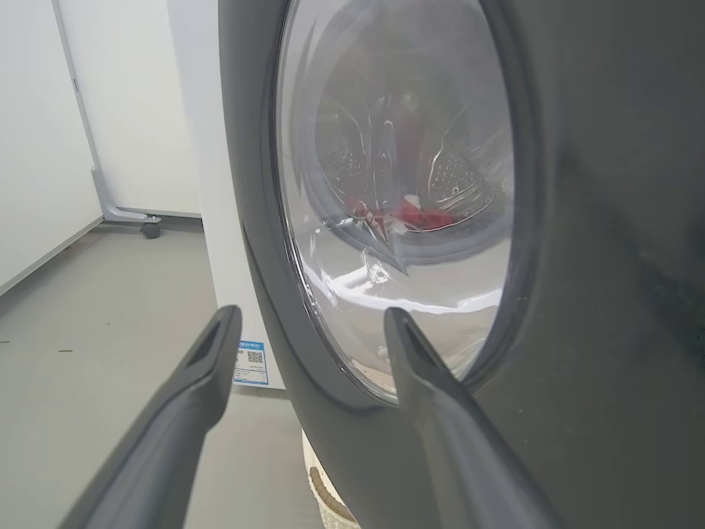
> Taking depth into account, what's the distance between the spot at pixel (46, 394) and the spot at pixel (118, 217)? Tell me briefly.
Just about 70.2cm.
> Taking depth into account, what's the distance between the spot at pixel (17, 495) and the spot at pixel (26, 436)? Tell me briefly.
Just about 10.8cm.
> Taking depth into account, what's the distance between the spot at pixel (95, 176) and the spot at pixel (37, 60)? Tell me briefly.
Just about 35.2cm.
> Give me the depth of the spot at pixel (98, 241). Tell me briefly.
About 109.9cm from the camera.
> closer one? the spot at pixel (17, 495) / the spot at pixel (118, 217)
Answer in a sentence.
That would be the spot at pixel (17, 495).
